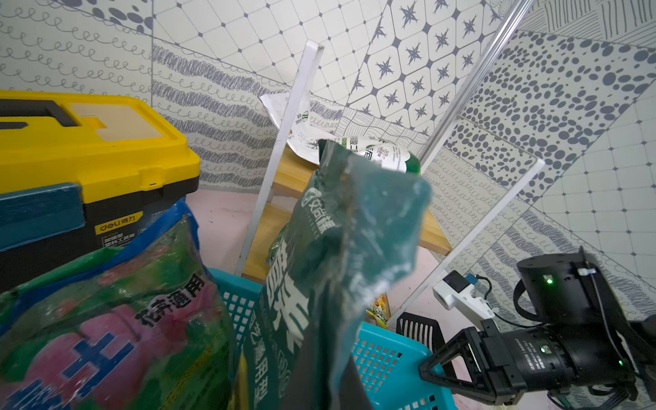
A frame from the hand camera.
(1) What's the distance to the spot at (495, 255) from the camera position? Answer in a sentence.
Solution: Along the camera's viewing axis, the spot at (495, 255) is 65.2 centimetres out.
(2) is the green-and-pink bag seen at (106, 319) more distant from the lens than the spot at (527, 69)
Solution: no
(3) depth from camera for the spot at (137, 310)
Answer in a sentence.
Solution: The z-distance from the camera to the spot at (137, 310) is 15.9 centimetres.
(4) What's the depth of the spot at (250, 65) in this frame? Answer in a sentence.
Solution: Measured from the camera, the spot at (250, 65) is 47.1 centimetres away.
